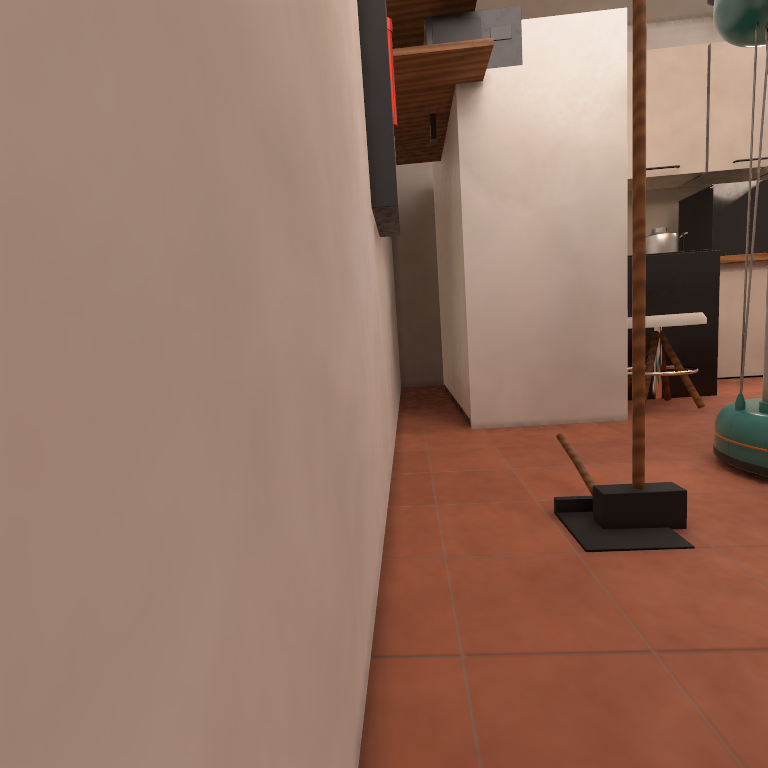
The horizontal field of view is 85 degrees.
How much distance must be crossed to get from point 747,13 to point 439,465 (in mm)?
1712

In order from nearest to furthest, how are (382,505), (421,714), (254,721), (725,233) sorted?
(254,721) < (421,714) < (382,505) < (725,233)

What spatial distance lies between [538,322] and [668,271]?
3.738 feet

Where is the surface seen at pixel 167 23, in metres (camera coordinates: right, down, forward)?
(-0.092, -0.153, 0.176)

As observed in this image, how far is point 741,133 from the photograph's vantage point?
3.20 metres

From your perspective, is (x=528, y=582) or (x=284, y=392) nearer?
(x=284, y=392)

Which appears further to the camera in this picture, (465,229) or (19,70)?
(465,229)

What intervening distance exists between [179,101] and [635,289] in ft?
3.48

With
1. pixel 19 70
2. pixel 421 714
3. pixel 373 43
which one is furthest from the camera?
pixel 373 43

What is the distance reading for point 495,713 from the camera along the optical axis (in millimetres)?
569

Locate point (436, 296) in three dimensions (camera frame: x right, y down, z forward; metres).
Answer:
(0.503, -0.839, 3.978)

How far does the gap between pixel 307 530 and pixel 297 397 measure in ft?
0.37

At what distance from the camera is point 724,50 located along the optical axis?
10.312ft

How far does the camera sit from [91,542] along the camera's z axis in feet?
0.39

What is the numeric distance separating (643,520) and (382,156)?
1308mm

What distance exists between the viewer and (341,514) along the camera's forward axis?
0.50 meters

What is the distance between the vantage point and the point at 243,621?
213 mm

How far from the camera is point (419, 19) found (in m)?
2.10

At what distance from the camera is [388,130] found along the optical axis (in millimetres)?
1354

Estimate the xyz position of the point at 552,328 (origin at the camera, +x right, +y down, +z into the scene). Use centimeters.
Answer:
(85.7, -28.2, 210.9)

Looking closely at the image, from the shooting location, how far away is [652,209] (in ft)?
12.02

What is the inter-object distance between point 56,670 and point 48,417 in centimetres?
6.4
